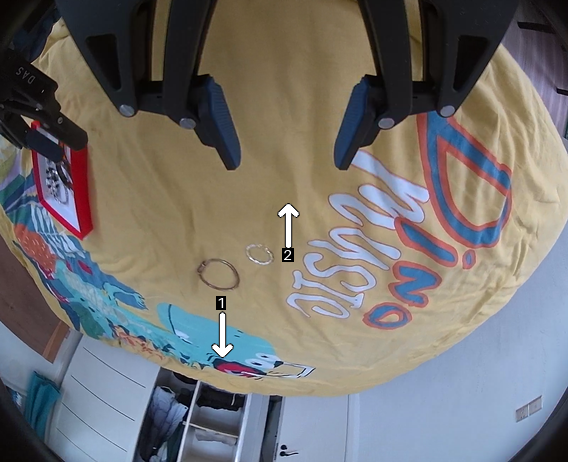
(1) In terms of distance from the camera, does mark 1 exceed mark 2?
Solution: yes
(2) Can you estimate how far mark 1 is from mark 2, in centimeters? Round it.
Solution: 54 centimetres
